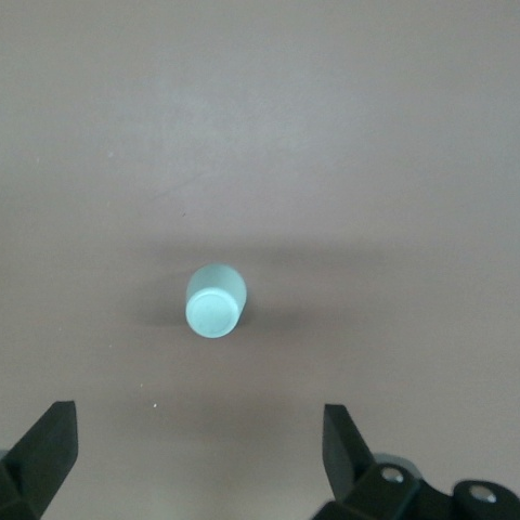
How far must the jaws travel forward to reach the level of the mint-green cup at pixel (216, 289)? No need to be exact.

I'd say 28 cm.

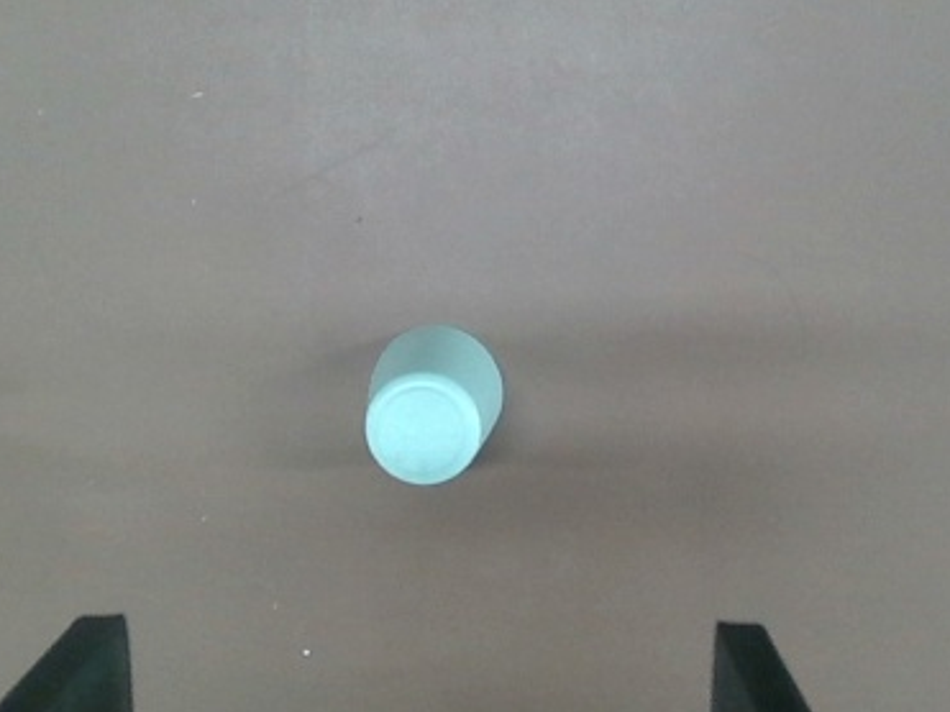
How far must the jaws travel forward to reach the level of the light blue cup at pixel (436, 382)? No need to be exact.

I'd say 31 cm.

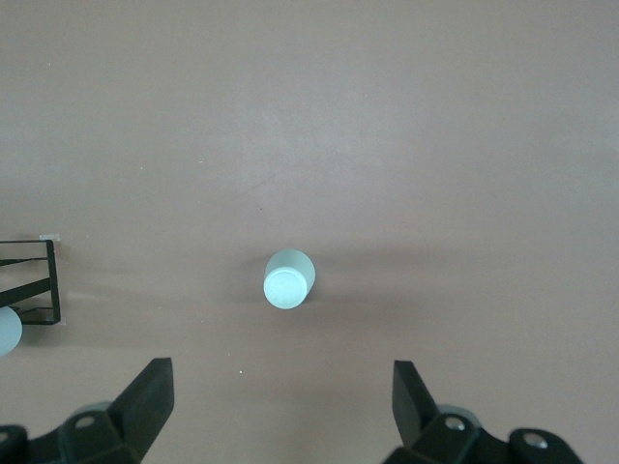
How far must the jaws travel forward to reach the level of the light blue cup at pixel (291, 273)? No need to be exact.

I'd say 31 cm.

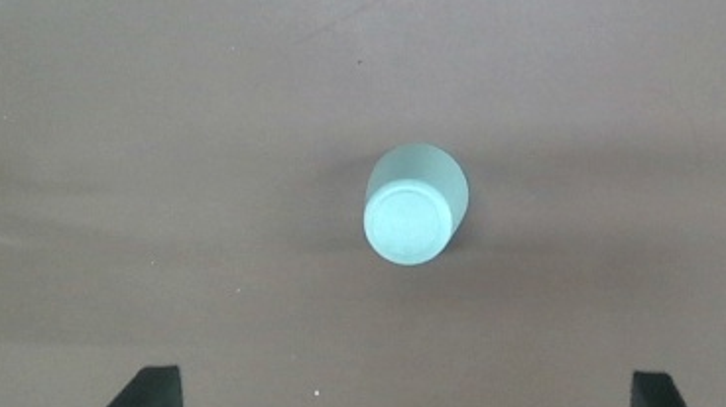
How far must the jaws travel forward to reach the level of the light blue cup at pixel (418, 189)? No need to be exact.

I'd say 31 cm.

